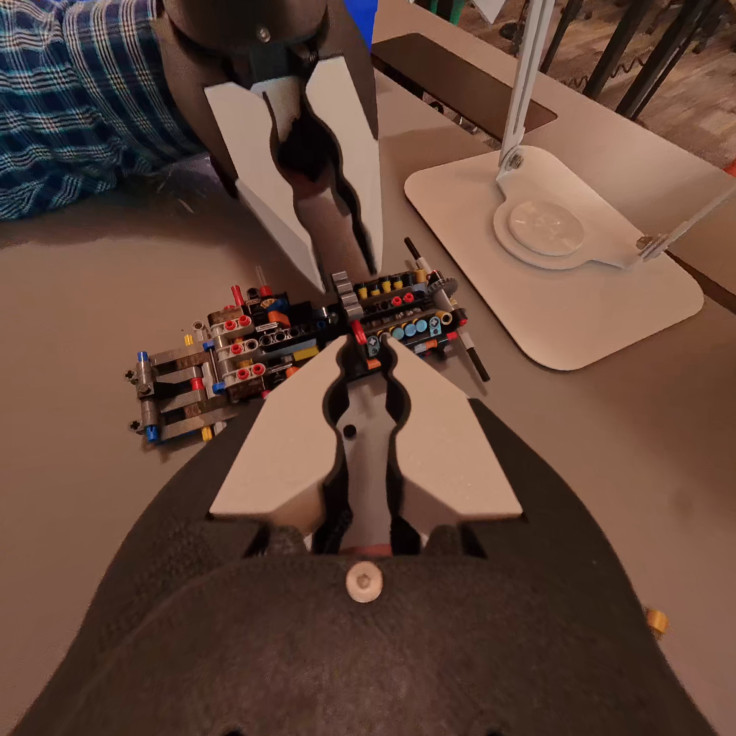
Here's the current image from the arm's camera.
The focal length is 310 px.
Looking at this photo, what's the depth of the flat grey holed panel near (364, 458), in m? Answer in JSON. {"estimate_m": 0.181}
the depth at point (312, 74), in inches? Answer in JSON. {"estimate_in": 5.9}
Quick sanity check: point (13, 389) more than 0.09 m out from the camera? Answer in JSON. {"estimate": true}
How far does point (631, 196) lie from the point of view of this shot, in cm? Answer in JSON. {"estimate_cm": 29.7}
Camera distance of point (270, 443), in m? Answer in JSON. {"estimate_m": 0.079}
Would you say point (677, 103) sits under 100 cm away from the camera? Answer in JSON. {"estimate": false}
